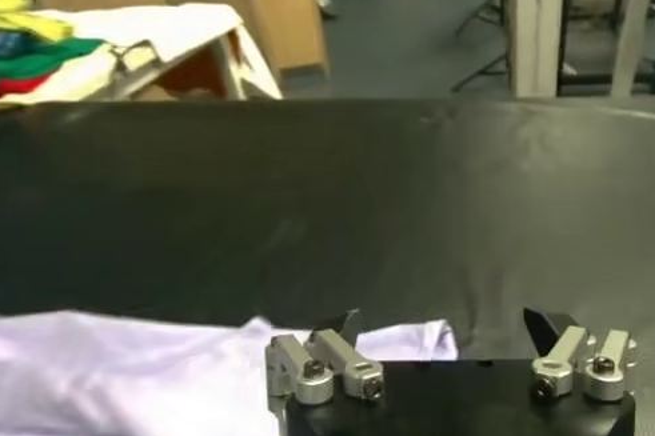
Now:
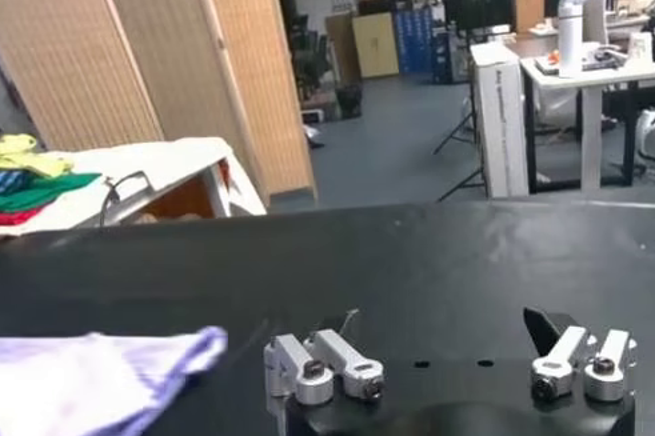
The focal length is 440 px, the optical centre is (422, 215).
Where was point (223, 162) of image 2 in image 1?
[233, 33]
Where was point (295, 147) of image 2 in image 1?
[306, 17]
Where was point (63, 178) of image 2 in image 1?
[65, 43]
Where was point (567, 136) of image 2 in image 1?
[601, 24]
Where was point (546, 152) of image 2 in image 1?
[576, 41]
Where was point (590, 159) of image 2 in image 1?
[627, 57]
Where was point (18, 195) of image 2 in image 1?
[20, 60]
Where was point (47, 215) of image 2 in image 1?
[54, 84]
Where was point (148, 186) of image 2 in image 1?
[156, 57]
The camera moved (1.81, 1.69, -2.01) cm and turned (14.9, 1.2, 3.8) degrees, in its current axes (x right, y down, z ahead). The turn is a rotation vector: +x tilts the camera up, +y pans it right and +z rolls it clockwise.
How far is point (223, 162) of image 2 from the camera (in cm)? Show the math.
Match in image 1: (233, 33)
Lens distortion: small
Corrected for the turn = (233, 33) rotated by (-14.9, -1.2, -3.8) degrees = (227, 168)
Disparity in y = 168 - 162 = 6 px, too small to triangulate
Estimated depth ~ 128.4 cm
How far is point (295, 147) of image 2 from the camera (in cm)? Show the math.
Match in image 1: (306, 17)
Lens distortion: small
Corrected for the turn = (306, 17) rotated by (-14.9, -1.2, -3.8) degrees = (297, 150)
Disparity in y = 150 - 147 = 3 px, too small to triangulate
Estimated depth ~ 276.3 cm
